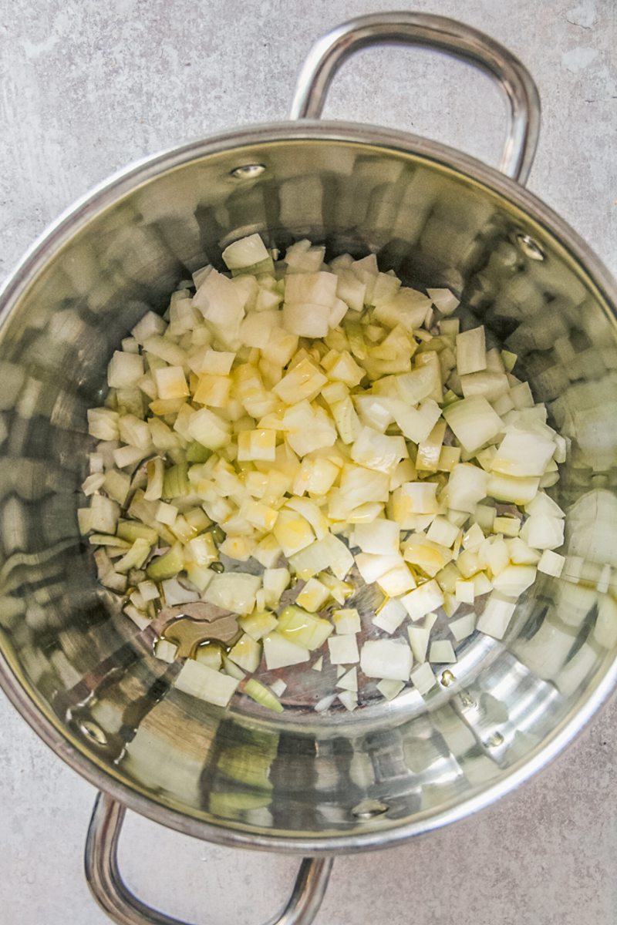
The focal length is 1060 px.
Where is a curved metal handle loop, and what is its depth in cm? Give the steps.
Pixel: (442, 42)
Edges: (316, 42), (538, 102)
Size in the image = sqrt((538 - 316)^2 + (102 - 42)^2) = 230 px
True size: about 8.8 cm
Distance = focal length * true size / size in the image = 1060 * 8.8 / 230 = 40.6 cm
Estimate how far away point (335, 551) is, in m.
0.471
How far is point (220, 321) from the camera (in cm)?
45.3
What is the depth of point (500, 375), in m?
0.474
